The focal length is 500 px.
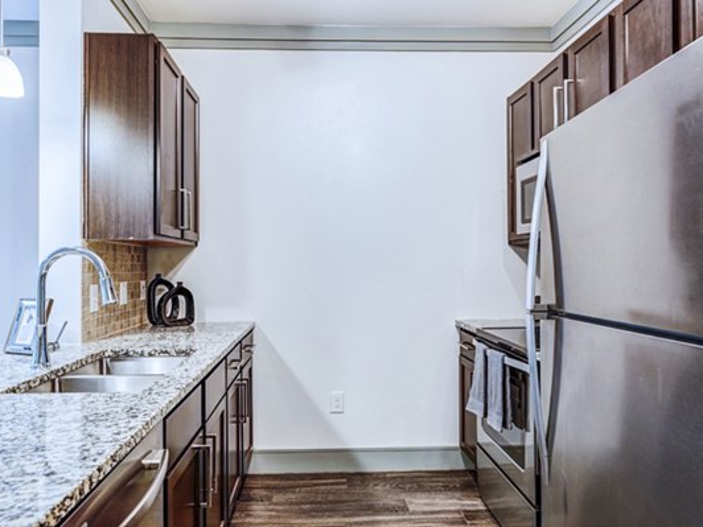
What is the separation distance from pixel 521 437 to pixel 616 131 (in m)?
1.35

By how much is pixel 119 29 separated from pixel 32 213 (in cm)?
111

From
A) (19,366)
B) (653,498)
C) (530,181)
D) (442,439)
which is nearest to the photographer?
(653,498)

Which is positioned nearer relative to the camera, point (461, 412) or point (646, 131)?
point (646, 131)

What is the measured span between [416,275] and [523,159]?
2.99ft

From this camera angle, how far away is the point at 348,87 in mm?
3088

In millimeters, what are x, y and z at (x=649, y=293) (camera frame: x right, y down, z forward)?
(643, 66, 1093)

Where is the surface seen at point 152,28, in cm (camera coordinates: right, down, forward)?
(-121, -142, 298)

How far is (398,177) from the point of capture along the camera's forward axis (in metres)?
3.10

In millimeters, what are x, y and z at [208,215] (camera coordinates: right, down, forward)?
(-879, -291, 3024)

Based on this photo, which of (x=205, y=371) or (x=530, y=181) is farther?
(x=530, y=181)

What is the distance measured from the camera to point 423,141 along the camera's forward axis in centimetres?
311

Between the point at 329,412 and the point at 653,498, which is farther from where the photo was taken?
the point at 329,412

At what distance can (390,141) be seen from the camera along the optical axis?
3101 millimetres

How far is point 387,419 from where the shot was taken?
3070mm

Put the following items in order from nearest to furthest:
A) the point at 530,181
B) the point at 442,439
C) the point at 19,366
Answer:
the point at 19,366
the point at 530,181
the point at 442,439

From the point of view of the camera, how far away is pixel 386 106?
310 centimetres

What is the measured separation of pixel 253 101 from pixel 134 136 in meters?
1.03

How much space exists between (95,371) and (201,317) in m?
1.11

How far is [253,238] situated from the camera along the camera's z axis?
3036mm

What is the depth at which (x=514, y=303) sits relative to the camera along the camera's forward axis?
3.14 meters

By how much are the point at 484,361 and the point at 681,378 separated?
4.74 ft

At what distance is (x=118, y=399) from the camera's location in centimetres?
125
